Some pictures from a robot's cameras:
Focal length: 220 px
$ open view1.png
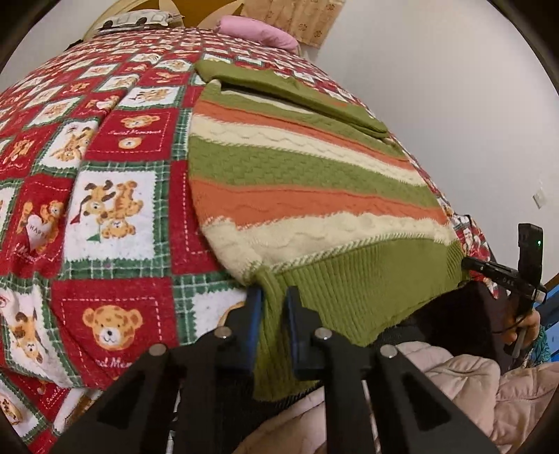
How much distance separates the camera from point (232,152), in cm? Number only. 17.3
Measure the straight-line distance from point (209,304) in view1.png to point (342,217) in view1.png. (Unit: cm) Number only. 12.4
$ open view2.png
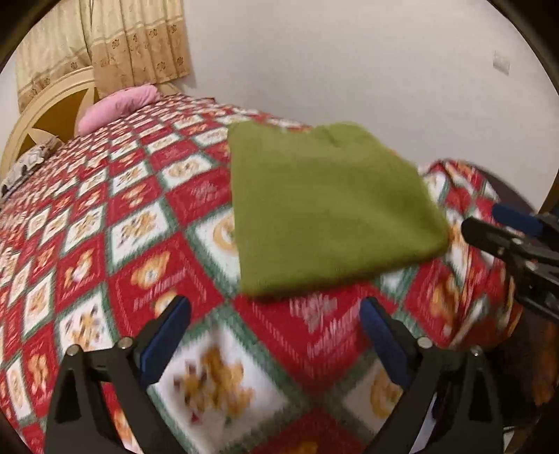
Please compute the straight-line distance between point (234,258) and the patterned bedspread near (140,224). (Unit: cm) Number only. 13.0
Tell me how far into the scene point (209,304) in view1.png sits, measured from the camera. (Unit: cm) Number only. 10.9
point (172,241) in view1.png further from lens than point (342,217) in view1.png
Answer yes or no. No
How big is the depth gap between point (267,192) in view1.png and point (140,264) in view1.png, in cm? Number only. 5.5
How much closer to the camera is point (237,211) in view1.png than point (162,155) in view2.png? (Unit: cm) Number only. 20.7
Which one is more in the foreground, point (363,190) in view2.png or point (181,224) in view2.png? point (363,190) in view2.png
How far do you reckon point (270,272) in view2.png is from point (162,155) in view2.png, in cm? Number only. 34.5
